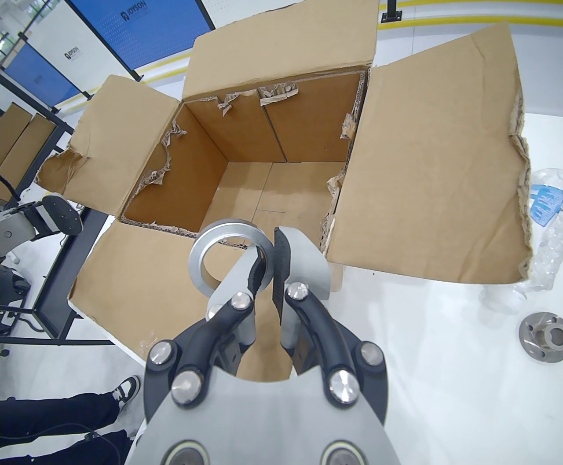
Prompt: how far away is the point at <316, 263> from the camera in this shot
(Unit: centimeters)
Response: In camera coordinates, the point at <316, 263> has a depth of 9.6 centimetres.

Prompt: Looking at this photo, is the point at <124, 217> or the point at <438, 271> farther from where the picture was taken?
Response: Measured from the camera, the farther of the point at <124, 217> and the point at <438, 271> is the point at <124, 217>.

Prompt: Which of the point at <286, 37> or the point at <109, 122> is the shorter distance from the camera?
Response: Checking the point at <286, 37> against the point at <109, 122>, the one with less depth is the point at <286, 37>.

